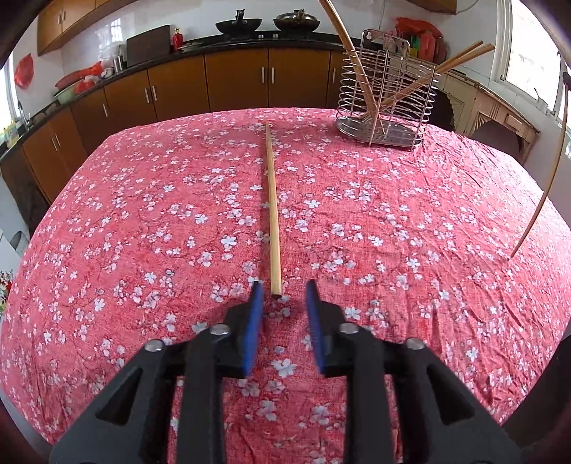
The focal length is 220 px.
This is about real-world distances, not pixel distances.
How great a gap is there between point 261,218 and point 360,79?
22.1 cm

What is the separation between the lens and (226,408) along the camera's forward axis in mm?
84

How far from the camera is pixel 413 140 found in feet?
0.870

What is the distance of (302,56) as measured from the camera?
0.983m

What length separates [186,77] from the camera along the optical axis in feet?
3.205

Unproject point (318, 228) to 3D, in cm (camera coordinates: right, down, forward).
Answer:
(2.6, -0.2, 16.7)

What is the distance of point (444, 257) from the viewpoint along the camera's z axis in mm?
150

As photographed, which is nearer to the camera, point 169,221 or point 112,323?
point 112,323

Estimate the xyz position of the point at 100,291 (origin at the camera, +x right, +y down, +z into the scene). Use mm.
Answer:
(-141, 46, 120)

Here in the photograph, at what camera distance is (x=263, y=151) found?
0.797 feet

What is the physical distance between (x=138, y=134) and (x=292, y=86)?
114.2 centimetres

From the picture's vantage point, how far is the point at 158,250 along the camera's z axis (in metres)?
0.149

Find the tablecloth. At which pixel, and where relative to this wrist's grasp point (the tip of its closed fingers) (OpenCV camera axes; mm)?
(393, 214), offset (97, -50, 50)

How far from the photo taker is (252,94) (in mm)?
1149

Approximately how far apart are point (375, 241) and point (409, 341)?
105mm

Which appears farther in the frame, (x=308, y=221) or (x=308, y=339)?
(x=308, y=221)

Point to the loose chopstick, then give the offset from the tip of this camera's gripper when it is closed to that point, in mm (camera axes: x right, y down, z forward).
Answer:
(272,200), offset (-10, -61, 49)

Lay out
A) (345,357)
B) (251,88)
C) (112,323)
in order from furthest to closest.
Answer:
1. (251,88)
2. (112,323)
3. (345,357)

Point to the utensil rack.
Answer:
(387,96)

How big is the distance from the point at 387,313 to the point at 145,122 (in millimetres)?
1626
